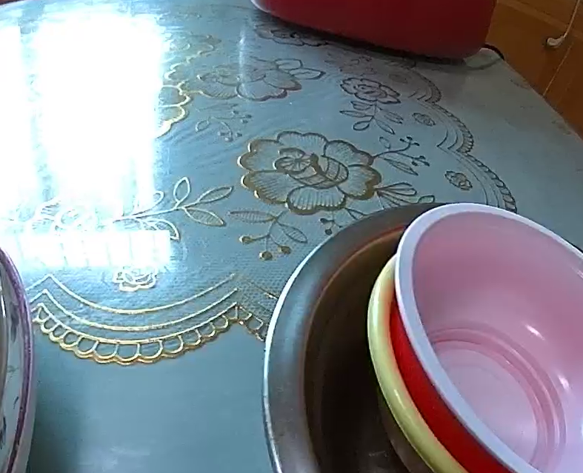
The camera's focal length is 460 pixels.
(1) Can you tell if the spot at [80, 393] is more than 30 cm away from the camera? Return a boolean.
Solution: false
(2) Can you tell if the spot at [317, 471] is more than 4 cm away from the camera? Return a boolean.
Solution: true
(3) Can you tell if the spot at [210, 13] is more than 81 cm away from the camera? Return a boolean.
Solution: false
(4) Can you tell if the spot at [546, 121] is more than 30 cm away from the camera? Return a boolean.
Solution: true
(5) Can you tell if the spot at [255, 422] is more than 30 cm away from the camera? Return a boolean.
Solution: false
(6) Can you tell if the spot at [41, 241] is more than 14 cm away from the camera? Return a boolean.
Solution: true
